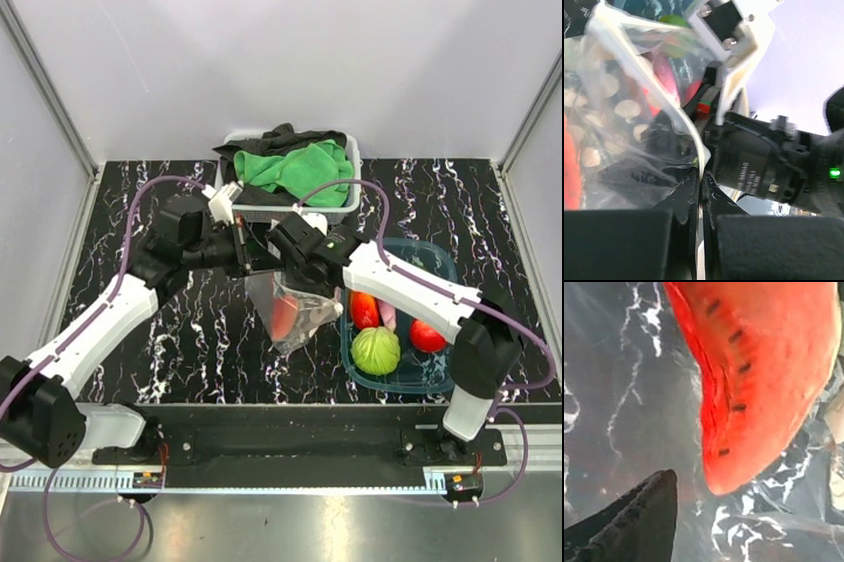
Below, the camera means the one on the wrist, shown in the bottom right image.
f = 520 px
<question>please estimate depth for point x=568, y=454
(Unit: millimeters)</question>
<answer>342 mm</answer>
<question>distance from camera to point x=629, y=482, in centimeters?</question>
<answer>33.5 cm</answer>
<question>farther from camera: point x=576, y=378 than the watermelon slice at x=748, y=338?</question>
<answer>Yes</answer>
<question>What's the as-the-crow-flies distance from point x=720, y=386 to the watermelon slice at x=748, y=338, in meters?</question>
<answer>0.023 m</answer>
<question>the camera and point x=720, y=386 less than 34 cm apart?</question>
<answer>Yes</answer>
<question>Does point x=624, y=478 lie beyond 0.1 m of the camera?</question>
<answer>Yes</answer>
